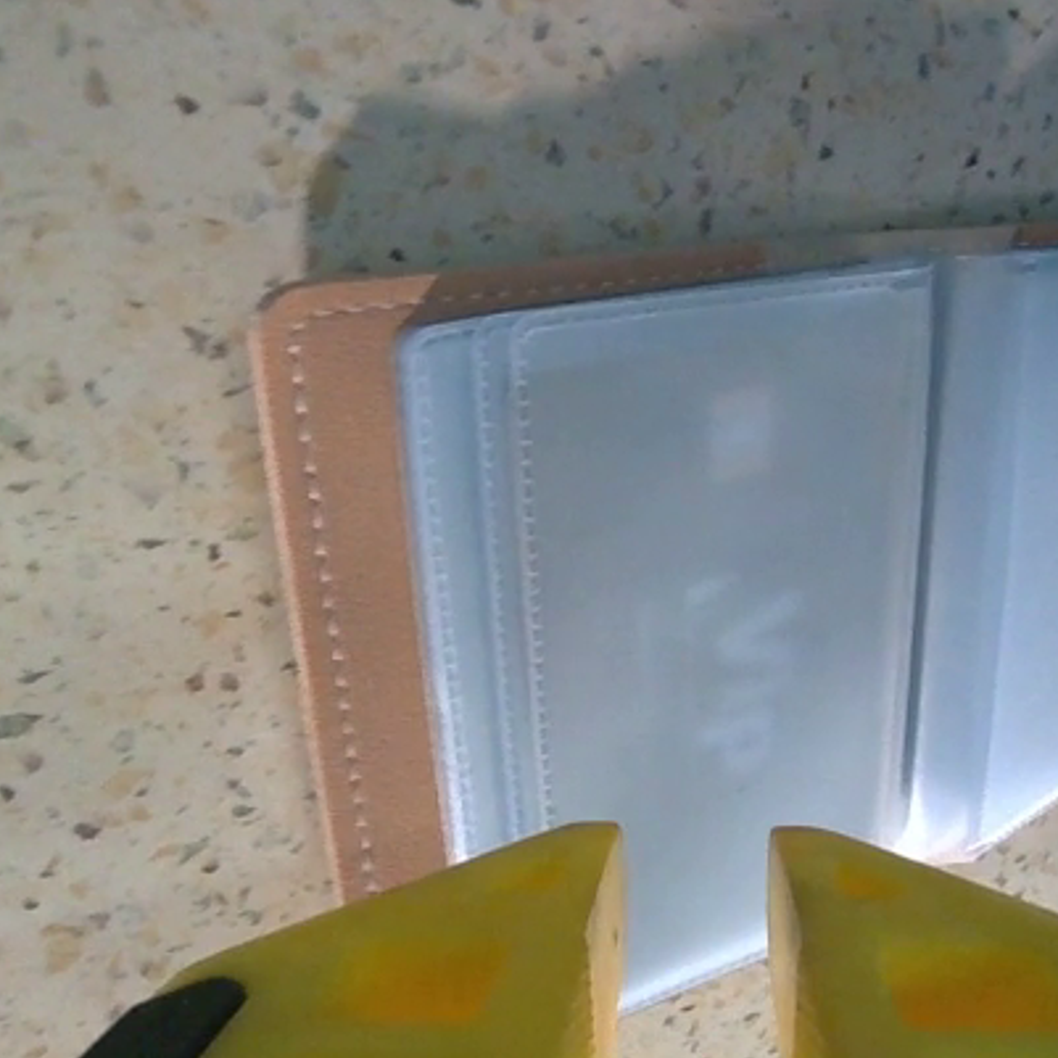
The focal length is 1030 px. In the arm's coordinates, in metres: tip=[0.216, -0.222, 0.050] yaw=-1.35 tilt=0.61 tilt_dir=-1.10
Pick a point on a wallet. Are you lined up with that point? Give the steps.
Wallet: at (700, 550)
Spot straight below the gripper: (543, 729)
Gap right in the image ≈ 0.020 m
Gap up in the image ≈ 0.018 m
Image right, in the arm's axes = (cos(yaw), sin(yaw)) = (cos(-1.35), sin(-1.35)) = (0.219, -0.976)
Image up, in the arm's axes = (-sin(yaw), cos(yaw)) = (0.976, 0.219)
Move = gap right · image right + gap up · image up = 0.020 · (0.219, -0.976) + 0.018 · (0.976, 0.219) = (0.022, -0.016) m
Goal = tip + move = (0.216, -0.222) + (0.022, -0.016) = (0.238, -0.238) m
Distance to move = √(0.022² + (-0.016)²) = 0.027 m
Lined up (within 0.02 m)? 0.027 ≥ 0.02, so no
